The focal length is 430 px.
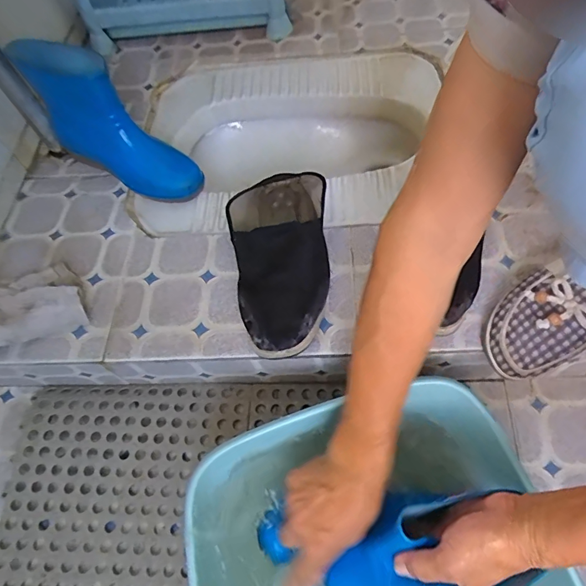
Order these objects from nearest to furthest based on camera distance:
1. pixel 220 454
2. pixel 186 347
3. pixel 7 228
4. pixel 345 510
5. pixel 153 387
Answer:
1. pixel 345 510
2. pixel 220 454
3. pixel 186 347
4. pixel 153 387
5. pixel 7 228

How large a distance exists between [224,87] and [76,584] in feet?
2.470

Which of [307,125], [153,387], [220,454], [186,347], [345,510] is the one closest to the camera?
[345,510]

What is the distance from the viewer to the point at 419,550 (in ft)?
1.142

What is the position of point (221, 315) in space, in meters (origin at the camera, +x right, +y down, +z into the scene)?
(-0.088, 0.027, 0.535)

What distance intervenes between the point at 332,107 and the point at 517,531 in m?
0.670

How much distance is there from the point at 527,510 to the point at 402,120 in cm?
59.6

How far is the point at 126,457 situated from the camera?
0.559 meters

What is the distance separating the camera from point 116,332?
542 millimetres

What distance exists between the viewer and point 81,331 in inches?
21.79

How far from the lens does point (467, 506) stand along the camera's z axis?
1.176ft

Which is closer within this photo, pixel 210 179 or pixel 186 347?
pixel 186 347

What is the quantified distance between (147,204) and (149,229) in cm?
4.6

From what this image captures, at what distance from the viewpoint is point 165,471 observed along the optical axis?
0.547 metres

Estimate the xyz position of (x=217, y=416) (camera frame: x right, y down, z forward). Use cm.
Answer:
(-9.9, 16.2, 57.2)

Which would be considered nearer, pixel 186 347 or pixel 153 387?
pixel 186 347

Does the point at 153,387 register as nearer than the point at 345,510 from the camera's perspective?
No

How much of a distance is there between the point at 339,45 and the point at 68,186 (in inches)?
20.91

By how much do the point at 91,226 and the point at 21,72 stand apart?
9.52 inches

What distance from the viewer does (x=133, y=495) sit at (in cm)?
53.9

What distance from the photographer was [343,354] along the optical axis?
1.611 ft

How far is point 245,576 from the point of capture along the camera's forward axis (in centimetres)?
41.3

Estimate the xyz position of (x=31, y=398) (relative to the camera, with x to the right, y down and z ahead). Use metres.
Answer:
(-0.361, 0.146, 0.612)
